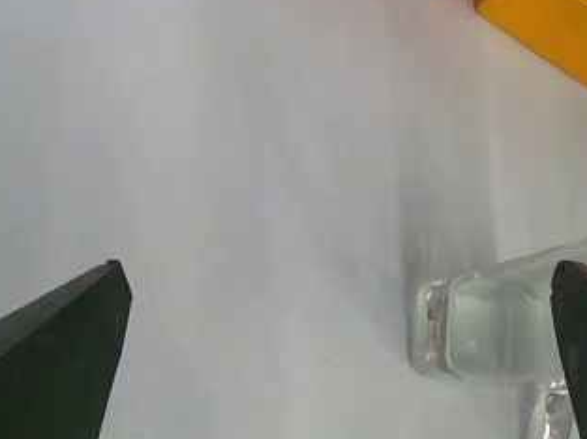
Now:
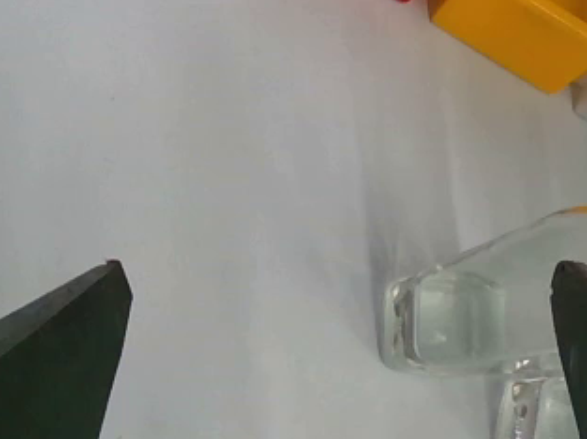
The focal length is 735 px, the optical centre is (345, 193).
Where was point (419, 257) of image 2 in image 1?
[454, 260]
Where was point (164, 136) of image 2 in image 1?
[194, 124]
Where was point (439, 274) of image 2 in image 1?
[476, 281]
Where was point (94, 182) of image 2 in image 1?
[122, 171]
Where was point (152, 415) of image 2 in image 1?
[174, 413]
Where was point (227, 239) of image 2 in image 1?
[256, 234]
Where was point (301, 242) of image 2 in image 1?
[332, 240]
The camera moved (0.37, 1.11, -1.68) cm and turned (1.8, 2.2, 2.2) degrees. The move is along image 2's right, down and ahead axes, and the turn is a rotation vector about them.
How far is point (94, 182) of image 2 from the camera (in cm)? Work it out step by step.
In image 1: (122, 171)
Lens distortion: small
Corrected for the turn = (122, 171) rotated by (-1.8, -2.2, -2.2) degrees = (91, 203)
Shift in y = 203 - 182 = 21 px
Pixels from centre = 203 - 193 = 10 px
Depth = (focal length × move down - pixels from centre × move ahead) / shift = (735 × 1.11 - 10 × (-1.68)) / 21 = (815.85 - (-16.8)) / 21 = 832.65 / 21 = 39.6 cm
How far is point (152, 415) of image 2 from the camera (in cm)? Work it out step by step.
In image 1: (174, 413)
Lens distortion: small
Corrected for the turn = (174, 413) rotated by (-1.8, -2.2, -2.2) degrees = (151, 448)
Shift in y = 448 - 415 = 33 px
Pixels from centre = 448 - 193 = 255 px
Depth = (focal length × move down - pixels from centre × move ahead) / shift = (735 × 1.11 - 255 × (-1.68)) / 33 = (815.85 - (-428.4)) / 33 = 1244.25 / 33 = 37.7 cm
